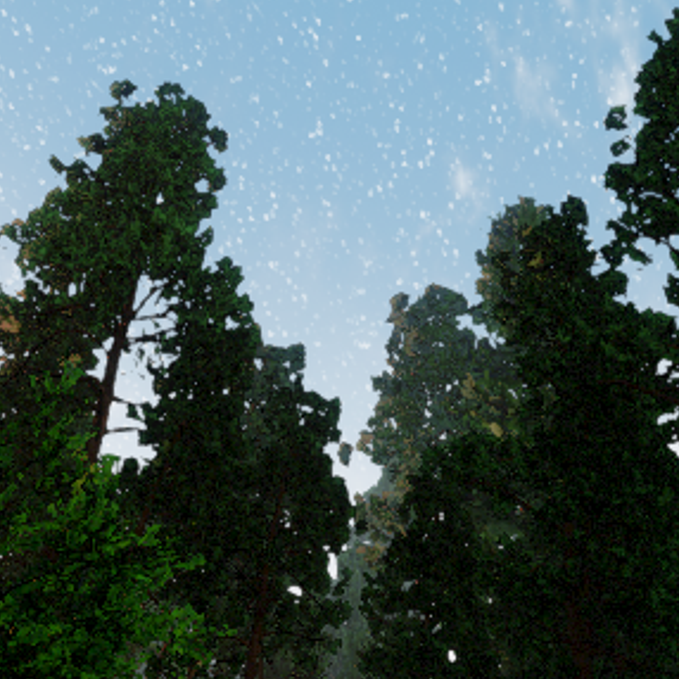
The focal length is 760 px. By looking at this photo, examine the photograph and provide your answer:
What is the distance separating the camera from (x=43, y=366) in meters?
58.3

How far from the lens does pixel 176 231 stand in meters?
44.0

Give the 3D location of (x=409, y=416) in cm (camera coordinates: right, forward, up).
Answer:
(678, 7939, -780)

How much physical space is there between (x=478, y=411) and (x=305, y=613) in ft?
111

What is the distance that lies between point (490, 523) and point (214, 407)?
126 ft

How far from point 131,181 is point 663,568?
41.6 metres

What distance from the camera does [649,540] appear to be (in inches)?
1229

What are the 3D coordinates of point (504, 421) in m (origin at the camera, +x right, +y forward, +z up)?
(15.28, 74.45, -7.66)

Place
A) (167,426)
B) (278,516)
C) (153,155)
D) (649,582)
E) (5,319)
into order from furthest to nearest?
(153,155), (278,516), (5,319), (167,426), (649,582)

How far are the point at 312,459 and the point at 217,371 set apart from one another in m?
8.47

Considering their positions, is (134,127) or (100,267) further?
(134,127)

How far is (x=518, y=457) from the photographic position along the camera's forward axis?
40946 millimetres

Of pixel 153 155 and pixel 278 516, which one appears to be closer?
pixel 278 516

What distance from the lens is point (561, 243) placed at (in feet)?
148

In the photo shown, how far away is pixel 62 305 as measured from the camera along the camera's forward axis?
48.3 meters

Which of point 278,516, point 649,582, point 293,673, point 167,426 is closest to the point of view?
point 649,582

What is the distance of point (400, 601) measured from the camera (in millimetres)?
40685

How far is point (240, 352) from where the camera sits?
46.9 m

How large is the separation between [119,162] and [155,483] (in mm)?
24934

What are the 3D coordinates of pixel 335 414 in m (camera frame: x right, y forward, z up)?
(-0.48, 50.09, -4.82)

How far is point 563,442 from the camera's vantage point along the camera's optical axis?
36.3 metres

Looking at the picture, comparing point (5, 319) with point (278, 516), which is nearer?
point (5, 319)

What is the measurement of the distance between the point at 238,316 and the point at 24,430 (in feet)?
60.1
